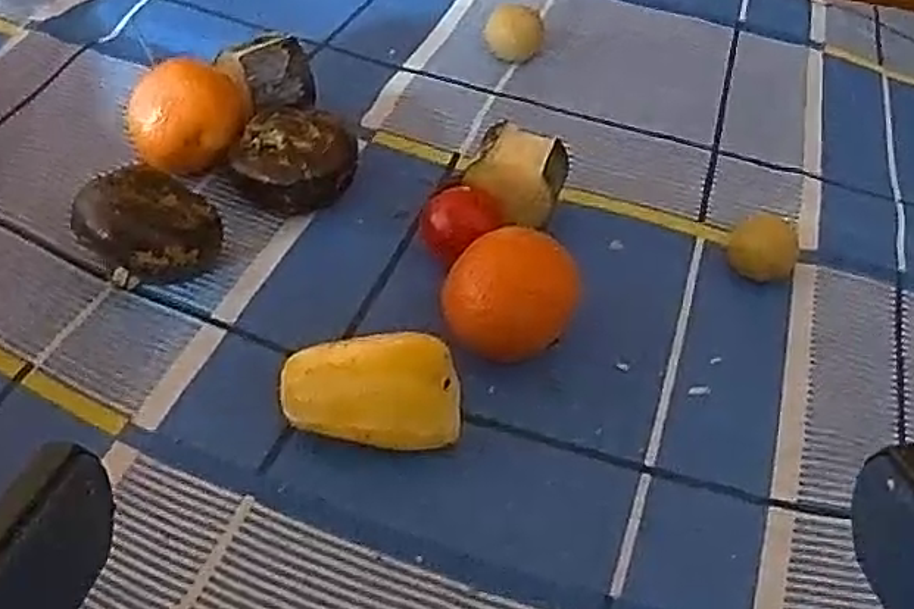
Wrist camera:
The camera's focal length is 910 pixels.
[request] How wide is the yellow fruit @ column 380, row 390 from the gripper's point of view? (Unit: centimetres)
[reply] 2.8
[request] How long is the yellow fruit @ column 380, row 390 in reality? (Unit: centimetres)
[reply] 4.6
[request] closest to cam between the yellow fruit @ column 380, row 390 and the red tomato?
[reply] yellow fruit
